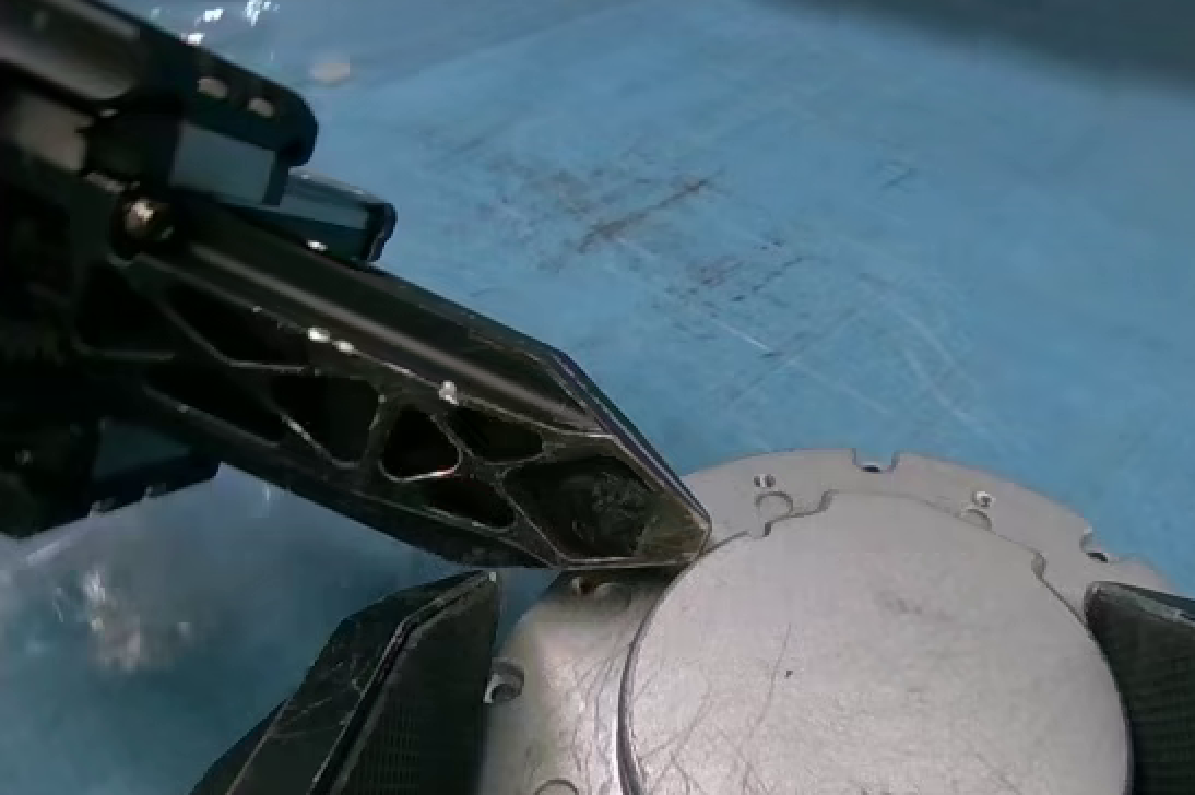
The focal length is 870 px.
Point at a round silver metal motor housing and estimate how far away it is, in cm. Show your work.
Pixel: (809, 778)
Edges: (488, 746), (1128, 746)
Apparent size = 1128 − 488 = 640 px
Physical size ≈ 6.4 cm
Distance from the camera = focal length × physical size ÷ apparent size = 870 × 6.4 ÷ 640 = 8.7 cm
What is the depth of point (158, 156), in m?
0.091
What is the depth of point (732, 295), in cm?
23.6
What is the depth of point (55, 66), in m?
0.084
